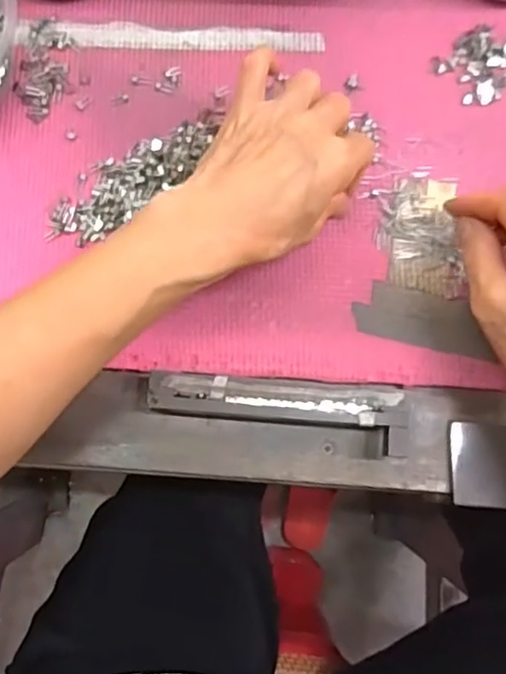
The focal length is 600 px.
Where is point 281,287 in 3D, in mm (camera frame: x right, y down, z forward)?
(17, -31, 381)

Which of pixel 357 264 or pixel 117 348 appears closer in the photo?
pixel 117 348

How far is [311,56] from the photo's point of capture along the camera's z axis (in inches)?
16.60

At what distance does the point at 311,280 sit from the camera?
0.38m

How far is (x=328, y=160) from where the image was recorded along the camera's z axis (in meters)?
0.31

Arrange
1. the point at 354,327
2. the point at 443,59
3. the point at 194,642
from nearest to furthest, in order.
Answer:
the point at 354,327
the point at 443,59
the point at 194,642

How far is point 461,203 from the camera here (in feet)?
1.19

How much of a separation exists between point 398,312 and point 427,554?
0.68 m

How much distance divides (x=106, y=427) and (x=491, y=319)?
0.23 meters

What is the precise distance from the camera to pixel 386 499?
3.366 ft

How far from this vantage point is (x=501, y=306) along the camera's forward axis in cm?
32.5

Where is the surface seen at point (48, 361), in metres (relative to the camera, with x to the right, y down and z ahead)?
(-0.096, 0.011, 0.272)

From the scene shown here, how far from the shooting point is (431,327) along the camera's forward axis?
384mm

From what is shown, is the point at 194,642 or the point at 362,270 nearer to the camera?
the point at 362,270

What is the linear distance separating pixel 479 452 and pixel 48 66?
0.38 m

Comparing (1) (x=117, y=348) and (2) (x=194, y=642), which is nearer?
(1) (x=117, y=348)

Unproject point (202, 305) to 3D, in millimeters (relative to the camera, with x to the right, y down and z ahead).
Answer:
(-32, -19, 376)

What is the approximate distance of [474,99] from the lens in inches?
16.56

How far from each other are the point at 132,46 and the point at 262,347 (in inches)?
8.96

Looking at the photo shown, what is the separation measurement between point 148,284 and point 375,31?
0.878 feet

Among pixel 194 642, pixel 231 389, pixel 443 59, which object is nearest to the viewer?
pixel 231 389

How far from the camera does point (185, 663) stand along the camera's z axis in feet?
1.76

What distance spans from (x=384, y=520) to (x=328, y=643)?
1.344 ft
